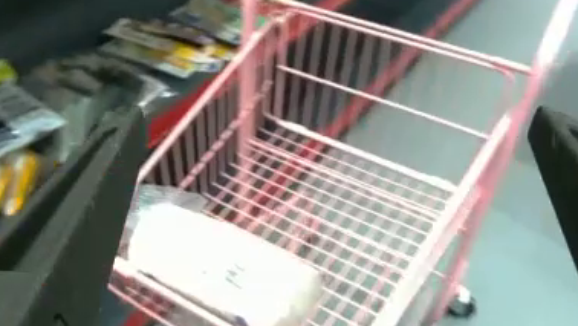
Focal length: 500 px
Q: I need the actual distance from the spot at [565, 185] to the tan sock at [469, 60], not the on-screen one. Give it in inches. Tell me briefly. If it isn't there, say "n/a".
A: n/a
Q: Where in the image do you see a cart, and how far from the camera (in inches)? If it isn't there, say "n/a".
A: [421, 66], 74.1 inches
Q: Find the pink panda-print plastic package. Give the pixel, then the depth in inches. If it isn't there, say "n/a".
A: n/a
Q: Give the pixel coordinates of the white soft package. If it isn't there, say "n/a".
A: [222, 270]
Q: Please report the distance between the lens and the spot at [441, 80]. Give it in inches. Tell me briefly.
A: Seen from the camera, the spot at [441, 80] lies at a depth of 72.5 inches.
